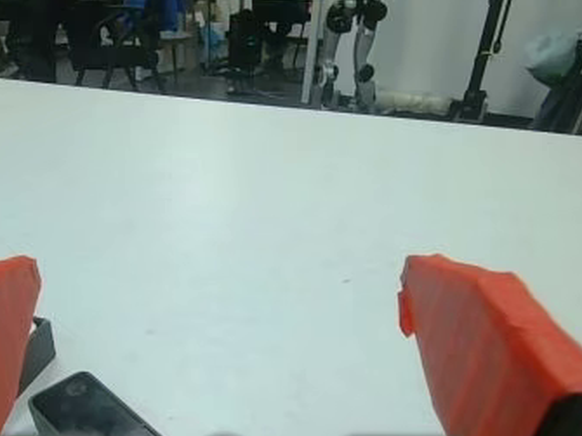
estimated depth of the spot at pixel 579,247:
39.5 centimetres
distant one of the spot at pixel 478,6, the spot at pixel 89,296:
the spot at pixel 478,6
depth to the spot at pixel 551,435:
7.6 centimetres
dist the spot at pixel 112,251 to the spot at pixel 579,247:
32.2 centimetres
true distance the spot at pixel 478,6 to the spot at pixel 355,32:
71.1 centimetres
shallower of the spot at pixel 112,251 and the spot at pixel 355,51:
the spot at pixel 112,251
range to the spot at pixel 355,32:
356.6 centimetres
